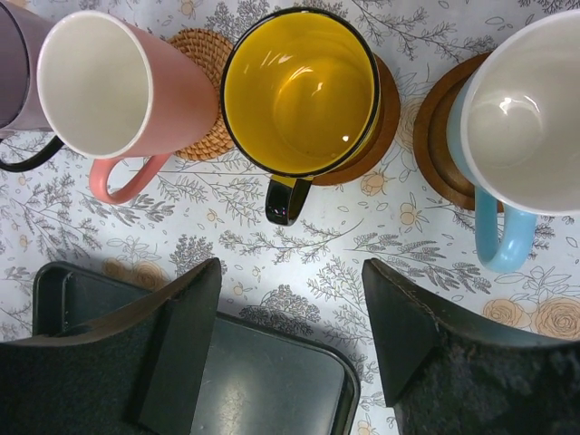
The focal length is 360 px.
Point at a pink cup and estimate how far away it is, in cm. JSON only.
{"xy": [121, 95], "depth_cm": 25.3}
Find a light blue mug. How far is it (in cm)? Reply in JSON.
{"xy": [514, 121], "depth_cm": 23.4}
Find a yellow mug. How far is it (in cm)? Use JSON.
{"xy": [301, 88], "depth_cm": 26.8}
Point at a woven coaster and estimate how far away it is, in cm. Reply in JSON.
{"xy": [206, 47], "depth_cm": 28.9}
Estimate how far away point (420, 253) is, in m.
0.279
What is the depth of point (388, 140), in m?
0.261
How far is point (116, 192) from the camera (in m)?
0.253
